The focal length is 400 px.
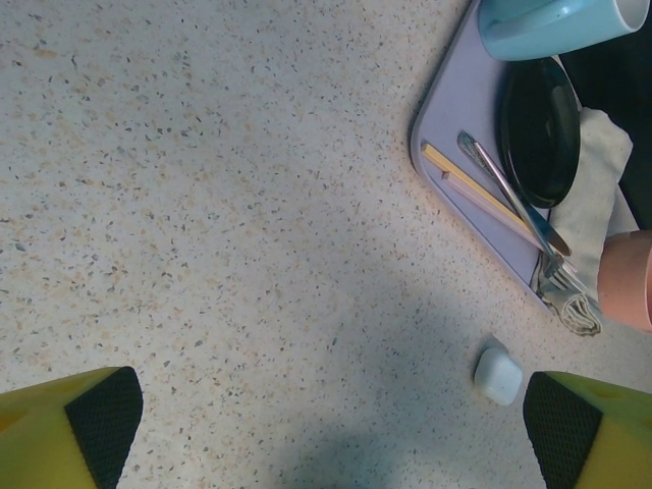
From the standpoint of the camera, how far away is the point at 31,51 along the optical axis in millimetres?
170

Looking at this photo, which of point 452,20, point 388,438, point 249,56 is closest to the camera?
point 249,56

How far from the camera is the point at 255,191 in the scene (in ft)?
0.769

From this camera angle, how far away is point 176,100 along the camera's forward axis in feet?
0.677

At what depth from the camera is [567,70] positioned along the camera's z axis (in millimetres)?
463

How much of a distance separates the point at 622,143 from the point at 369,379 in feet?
1.381

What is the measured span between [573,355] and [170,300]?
504 millimetres

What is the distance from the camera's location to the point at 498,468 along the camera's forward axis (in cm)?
40.6

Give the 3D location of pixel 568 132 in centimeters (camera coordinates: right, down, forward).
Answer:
(26.1, -11.9, 42.2)

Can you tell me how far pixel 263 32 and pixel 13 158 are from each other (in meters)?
0.147

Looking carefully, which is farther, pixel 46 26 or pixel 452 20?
pixel 452 20

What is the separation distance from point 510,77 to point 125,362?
1.226ft

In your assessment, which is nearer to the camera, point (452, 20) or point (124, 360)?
point (124, 360)

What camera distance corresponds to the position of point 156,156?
202 millimetres

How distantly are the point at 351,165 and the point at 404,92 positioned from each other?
80 mm

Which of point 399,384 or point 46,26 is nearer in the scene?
point 46,26

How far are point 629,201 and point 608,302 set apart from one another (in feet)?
0.764

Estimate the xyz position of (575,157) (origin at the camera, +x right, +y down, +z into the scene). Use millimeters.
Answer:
(271, -94, 427)

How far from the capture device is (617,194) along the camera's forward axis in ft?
1.866

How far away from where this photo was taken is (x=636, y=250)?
0.436m

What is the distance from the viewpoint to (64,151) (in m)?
0.179

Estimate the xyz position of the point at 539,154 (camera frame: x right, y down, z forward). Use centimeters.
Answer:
(21.8, -9.1, 40.1)

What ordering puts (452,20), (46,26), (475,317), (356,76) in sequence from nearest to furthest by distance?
(46,26) → (356,76) → (452,20) → (475,317)
